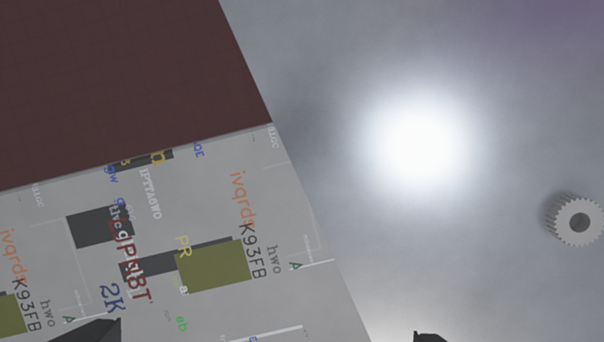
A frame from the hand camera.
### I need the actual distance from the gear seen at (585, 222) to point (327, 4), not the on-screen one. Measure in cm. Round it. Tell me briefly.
The vector from the gear seen at (585, 222) to point (327, 4) has a length of 21 cm.

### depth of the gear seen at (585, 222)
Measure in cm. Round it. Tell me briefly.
The z-distance from the camera to the gear seen at (585, 222) is 30 cm.

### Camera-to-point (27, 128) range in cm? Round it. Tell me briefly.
Point (27, 128) sits 110 cm from the camera.

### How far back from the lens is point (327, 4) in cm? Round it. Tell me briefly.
Point (327, 4) has a depth from the camera of 29 cm.

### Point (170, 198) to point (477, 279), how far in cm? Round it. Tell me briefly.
The real-world distance between point (170, 198) and point (477, 279) is approximately 20 cm.

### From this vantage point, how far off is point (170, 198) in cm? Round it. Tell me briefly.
The z-distance from the camera to point (170, 198) is 31 cm.

